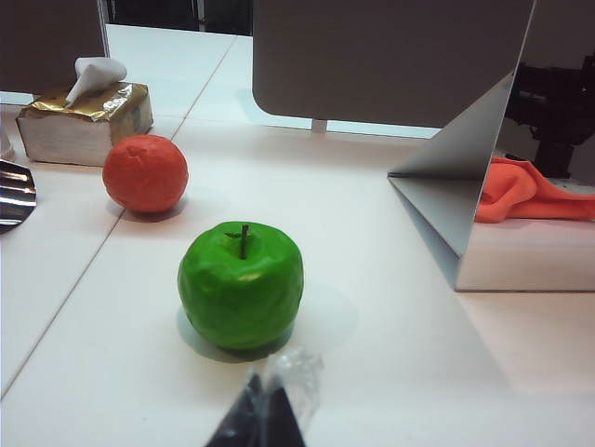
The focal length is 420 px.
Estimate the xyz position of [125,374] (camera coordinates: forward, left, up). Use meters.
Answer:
(0.257, 0.109, -0.091)

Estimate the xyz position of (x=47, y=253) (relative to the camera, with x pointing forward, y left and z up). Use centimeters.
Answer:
(34.5, 21.0, -2.4)

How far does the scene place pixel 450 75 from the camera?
59.1cm

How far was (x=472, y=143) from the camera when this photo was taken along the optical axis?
0.396 meters

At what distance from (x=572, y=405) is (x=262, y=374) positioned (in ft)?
0.642

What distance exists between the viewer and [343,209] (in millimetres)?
448

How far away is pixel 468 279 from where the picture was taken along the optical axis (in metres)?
0.344

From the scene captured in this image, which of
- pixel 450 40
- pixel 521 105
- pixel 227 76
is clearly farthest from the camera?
pixel 227 76

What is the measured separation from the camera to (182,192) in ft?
1.330

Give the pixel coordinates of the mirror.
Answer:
(521, 186)

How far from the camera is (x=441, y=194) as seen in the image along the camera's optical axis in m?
0.469

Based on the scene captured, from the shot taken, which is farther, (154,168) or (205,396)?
(154,168)

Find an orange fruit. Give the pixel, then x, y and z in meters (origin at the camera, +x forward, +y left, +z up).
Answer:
[145, 173], at (0.363, 0.137, 0.044)

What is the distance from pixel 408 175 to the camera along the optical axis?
514 millimetres

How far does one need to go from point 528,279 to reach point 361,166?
0.254 meters

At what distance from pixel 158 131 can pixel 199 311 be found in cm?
40.1

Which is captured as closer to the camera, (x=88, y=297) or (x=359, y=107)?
(x=88, y=297)

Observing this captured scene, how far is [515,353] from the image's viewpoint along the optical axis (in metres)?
0.299

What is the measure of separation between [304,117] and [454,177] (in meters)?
0.242
